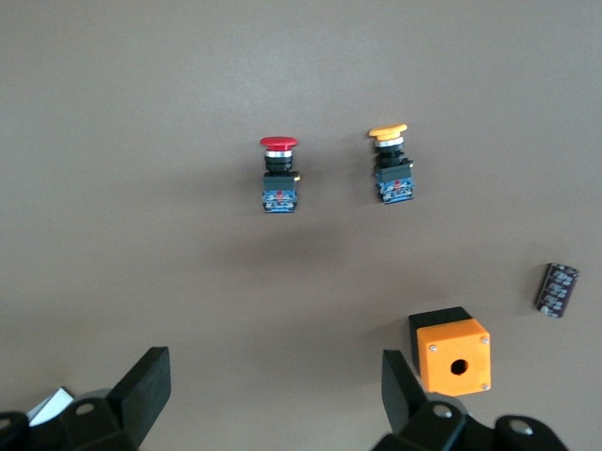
> Looking at this frame, should the TCP go left to align with the small dark cylinder?
No.
> Robot self-check: advance 14 cm in gripper direction; still short of the small dark cylinder?
Yes.
